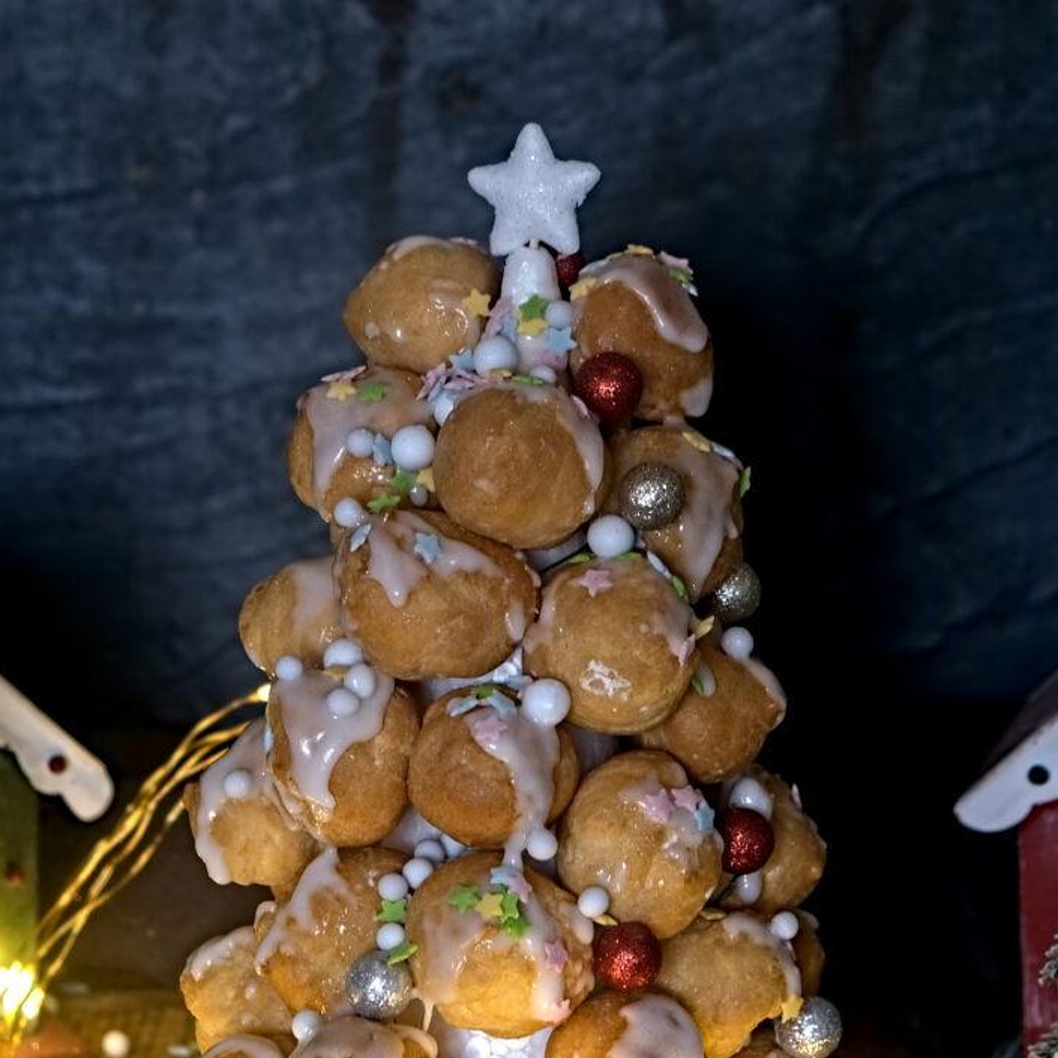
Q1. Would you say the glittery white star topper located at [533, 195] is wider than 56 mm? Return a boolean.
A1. false

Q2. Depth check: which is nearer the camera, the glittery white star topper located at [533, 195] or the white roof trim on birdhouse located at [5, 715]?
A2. glittery white star topper

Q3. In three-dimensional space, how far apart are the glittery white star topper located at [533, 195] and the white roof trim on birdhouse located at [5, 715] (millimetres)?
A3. 226

